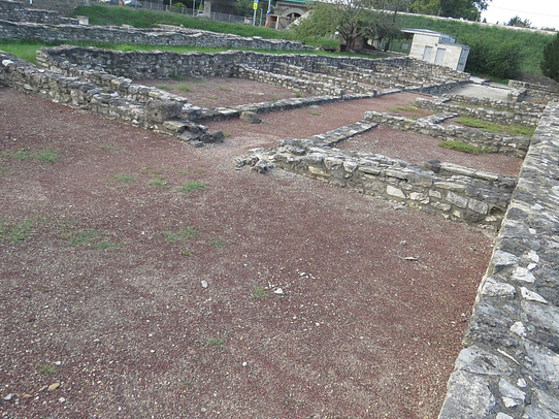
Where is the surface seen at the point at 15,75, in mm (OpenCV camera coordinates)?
(-6572, -3333, 9789)

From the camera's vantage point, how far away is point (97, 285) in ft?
12.0

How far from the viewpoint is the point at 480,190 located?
580cm

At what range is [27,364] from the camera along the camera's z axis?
2755 millimetres

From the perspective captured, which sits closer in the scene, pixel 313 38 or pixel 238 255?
pixel 238 255

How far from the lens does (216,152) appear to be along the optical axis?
7829mm

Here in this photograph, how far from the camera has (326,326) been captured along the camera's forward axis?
138 inches

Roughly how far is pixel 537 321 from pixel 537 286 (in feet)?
1.83

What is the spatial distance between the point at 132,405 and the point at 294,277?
198 centimetres

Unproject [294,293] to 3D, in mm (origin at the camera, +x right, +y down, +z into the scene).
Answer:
(145, 816, 3881)

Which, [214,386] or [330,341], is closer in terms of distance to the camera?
[214,386]

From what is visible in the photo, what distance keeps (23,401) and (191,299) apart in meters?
1.42

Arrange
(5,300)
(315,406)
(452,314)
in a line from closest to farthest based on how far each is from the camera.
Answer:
1. (315,406)
2. (5,300)
3. (452,314)

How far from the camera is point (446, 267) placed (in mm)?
4693

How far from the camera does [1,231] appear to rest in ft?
13.8

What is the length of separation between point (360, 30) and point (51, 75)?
105 feet

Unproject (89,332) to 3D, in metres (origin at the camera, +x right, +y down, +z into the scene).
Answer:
(-1.48, 0.96, 3.10)

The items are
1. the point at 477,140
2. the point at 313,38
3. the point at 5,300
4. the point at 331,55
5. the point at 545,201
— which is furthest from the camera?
the point at 313,38

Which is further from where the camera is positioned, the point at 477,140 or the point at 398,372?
the point at 477,140

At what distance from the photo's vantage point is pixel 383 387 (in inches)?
118

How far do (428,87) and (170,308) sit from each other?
22.8 metres

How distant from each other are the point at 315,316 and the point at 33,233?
3.11 metres

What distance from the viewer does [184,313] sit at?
3.45 metres
